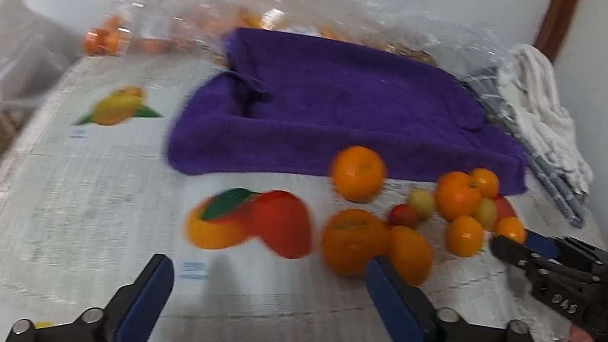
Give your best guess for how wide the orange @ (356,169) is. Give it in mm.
39 millimeters
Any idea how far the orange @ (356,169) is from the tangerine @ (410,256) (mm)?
68 millimeters
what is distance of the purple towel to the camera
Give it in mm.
273 millimeters
